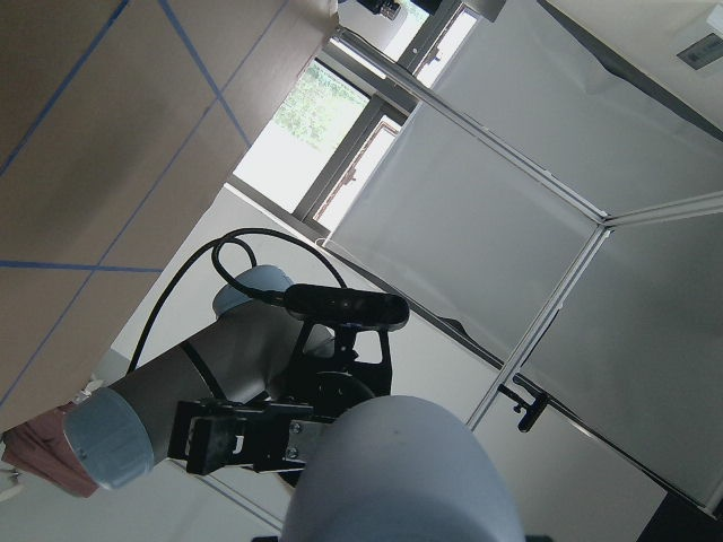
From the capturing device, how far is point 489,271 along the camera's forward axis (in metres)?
2.640

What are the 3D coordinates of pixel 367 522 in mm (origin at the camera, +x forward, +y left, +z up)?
(141, -2, -67)

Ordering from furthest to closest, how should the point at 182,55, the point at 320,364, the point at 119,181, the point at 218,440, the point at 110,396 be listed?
1. the point at 119,181
2. the point at 182,55
3. the point at 110,396
4. the point at 320,364
5. the point at 218,440

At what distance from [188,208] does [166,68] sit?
0.488m

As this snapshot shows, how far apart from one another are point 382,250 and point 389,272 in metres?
0.118

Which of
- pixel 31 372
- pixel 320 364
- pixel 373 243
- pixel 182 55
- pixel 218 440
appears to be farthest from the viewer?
pixel 373 243

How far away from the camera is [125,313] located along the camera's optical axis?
126.9 centimetres

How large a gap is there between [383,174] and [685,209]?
158.1cm

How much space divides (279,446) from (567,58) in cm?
291.7

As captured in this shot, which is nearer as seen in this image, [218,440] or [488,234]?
[218,440]

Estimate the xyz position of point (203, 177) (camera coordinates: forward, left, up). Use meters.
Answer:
(1.177, 0.354, 0.214)

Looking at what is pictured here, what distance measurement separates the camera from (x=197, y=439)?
258 millimetres

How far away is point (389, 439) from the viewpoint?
170mm

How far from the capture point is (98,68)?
0.621 metres

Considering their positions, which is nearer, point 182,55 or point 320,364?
point 320,364

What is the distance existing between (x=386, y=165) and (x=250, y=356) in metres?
2.232

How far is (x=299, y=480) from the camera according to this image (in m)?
0.177

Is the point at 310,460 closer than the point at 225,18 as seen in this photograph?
Yes

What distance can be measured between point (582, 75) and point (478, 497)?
2995mm

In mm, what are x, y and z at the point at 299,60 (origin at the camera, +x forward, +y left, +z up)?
(1258, 148, 511)

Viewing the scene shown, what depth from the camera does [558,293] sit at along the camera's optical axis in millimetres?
1446

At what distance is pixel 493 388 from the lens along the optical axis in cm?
140.5

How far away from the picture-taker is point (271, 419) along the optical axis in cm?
29.4
